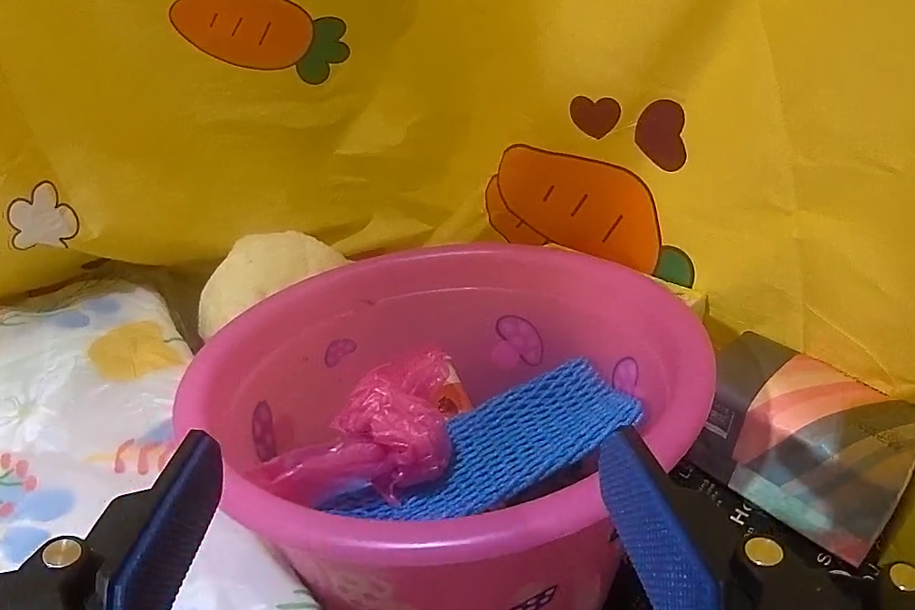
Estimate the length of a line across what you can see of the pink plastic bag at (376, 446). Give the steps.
Physical span ≈ 4.9 cm
Edges: (343, 408), (411, 486)
Span in pixels = √((411 - 343)² + (486 - 408)²) = 103 px
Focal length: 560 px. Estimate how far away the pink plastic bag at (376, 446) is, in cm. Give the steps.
Distance = focal length × physical span / span in pixels = 560 × 4.9 / 103 = 26.6 cm
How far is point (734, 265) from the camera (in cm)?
33.1
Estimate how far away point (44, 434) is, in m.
0.306
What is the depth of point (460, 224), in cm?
52.9
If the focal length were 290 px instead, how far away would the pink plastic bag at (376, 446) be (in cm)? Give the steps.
Distance = focal length × physical span / span in pixels = 290 × 4.9 / 103 = 13.8 cm
